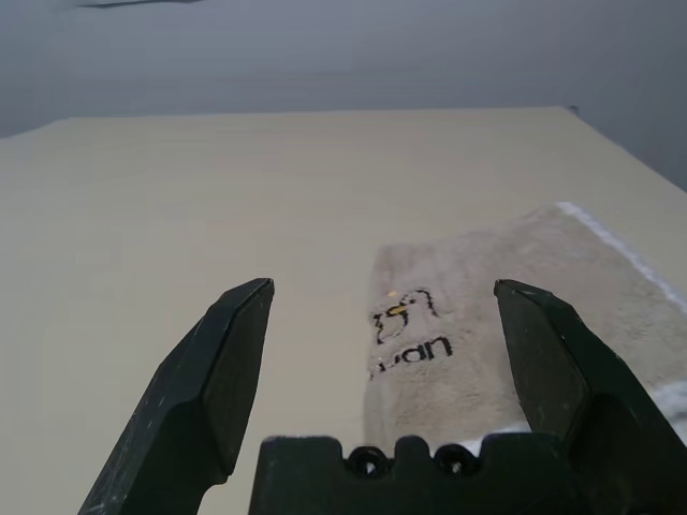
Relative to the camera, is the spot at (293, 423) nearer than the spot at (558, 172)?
Yes
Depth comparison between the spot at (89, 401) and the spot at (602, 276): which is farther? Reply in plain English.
Of the spot at (89, 401) and the spot at (602, 276), the one with the larger depth is the spot at (89, 401).
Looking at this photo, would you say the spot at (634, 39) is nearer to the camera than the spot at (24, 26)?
Yes
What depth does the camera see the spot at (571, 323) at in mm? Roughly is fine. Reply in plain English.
The scene depth at the spot at (571, 323) is 92 millimeters.
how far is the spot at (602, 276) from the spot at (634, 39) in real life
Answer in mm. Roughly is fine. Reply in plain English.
The vector from the spot at (634, 39) to the spot at (602, 276) has a length of 873 millimeters.
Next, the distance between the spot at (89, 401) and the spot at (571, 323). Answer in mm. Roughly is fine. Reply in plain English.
The segment joining the spot at (89, 401) and the spot at (571, 323) has a length of 274 millimeters.
